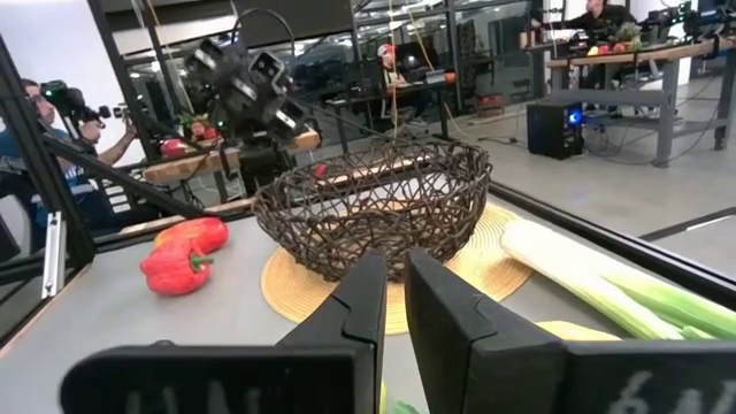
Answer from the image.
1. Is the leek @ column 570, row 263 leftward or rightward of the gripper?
right
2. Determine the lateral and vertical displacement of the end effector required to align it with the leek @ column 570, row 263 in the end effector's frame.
189 millimetres right / 127 millimetres down
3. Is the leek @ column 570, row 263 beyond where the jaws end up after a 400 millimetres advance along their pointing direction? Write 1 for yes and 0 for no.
0
